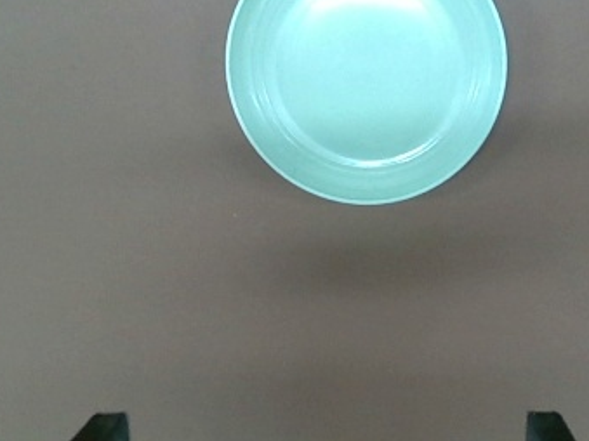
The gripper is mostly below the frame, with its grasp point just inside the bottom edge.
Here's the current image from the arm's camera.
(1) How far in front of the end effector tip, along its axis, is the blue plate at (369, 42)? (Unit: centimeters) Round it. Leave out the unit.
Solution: 33
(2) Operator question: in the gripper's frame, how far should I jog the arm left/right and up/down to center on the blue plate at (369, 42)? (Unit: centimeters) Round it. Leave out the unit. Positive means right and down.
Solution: 1, -13
